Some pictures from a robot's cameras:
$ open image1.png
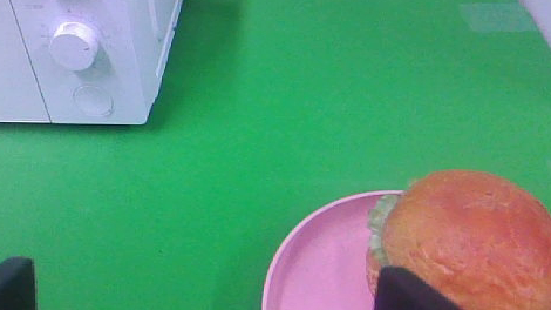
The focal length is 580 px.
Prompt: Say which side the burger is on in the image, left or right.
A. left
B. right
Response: B

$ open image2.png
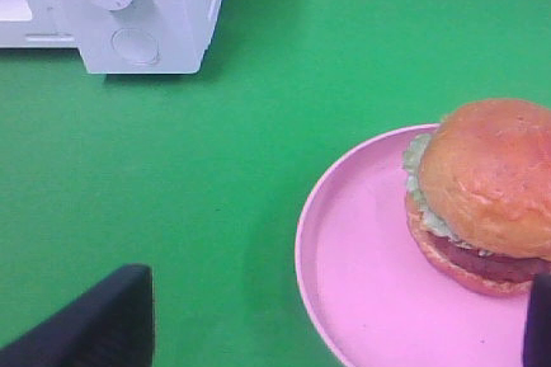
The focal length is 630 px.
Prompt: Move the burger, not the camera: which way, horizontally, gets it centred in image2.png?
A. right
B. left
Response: B

